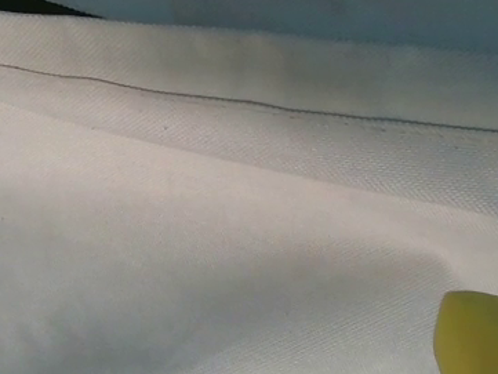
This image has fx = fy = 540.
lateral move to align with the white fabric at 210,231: right 0.003 meters
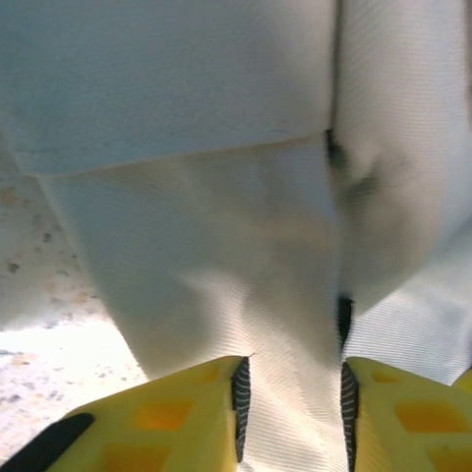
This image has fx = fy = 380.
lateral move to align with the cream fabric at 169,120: left 0.024 meters
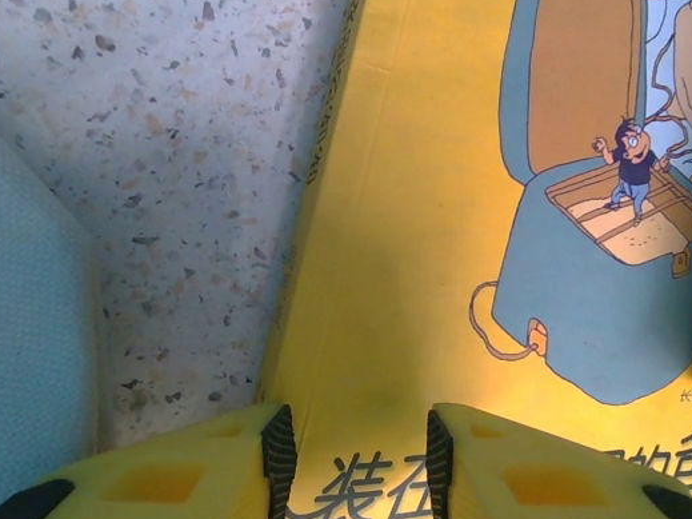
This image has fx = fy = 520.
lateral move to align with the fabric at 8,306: left 0.047 meters
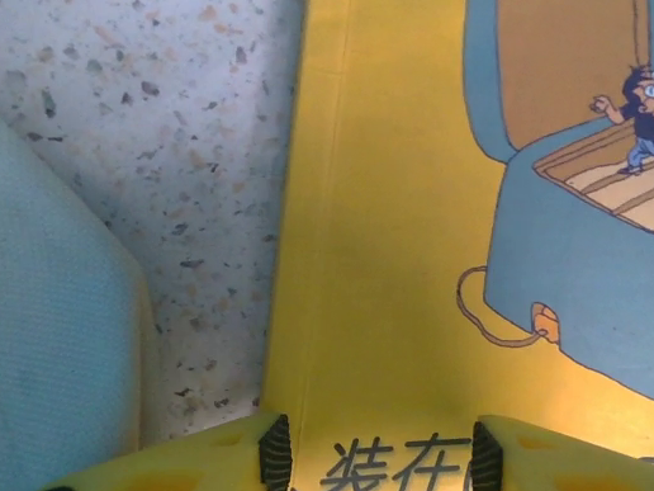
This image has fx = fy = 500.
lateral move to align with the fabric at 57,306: left 0.051 meters
